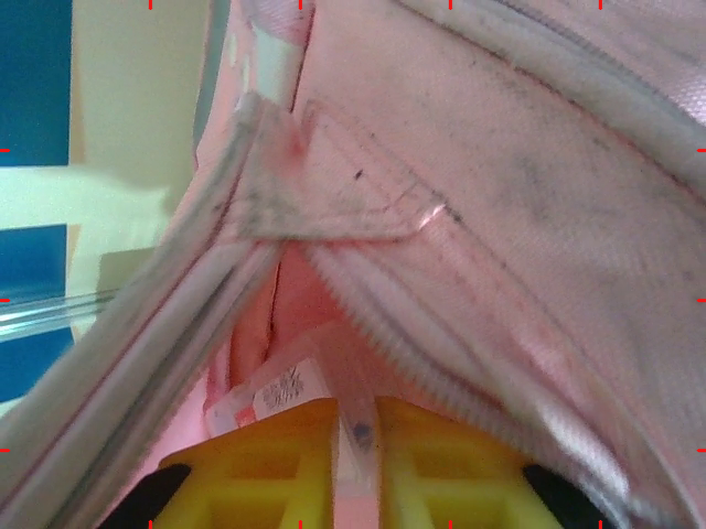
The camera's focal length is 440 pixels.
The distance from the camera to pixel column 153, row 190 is 55 centimetres.
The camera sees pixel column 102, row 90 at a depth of 39 centimetres.
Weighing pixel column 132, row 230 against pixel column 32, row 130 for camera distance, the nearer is pixel column 32, row 130.
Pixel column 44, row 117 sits 39 centimetres from the camera.
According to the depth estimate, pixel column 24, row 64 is 34 centimetres from the camera.
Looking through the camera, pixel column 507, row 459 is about 7 centimetres away.
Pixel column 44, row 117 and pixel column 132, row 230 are 25 centimetres apart.
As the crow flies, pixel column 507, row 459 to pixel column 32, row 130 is 49 centimetres.
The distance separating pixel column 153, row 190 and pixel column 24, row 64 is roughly 23 centimetres.
